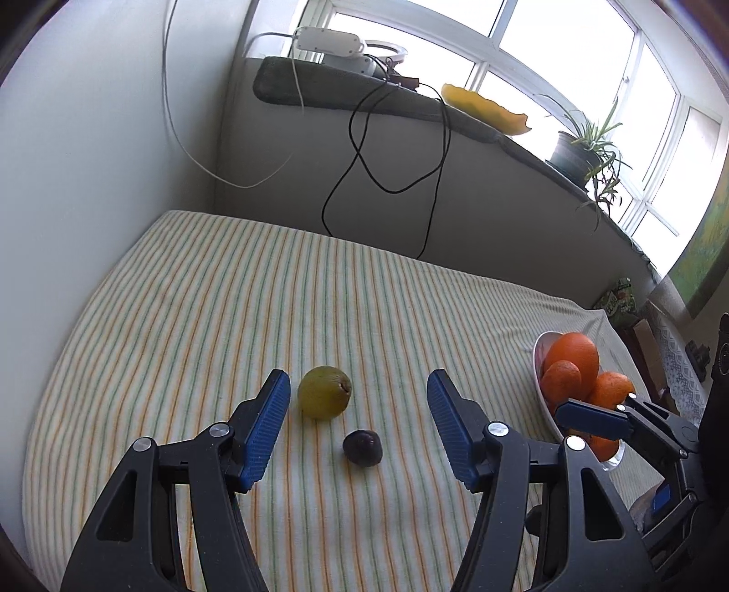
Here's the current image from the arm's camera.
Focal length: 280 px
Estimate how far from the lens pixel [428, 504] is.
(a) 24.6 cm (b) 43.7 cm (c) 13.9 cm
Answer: c
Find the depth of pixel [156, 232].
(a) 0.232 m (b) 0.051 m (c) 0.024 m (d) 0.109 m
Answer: a
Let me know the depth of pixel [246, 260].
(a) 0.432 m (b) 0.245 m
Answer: b
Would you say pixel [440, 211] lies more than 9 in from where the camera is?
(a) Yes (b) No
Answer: a
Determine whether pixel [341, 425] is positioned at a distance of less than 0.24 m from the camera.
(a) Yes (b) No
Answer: a
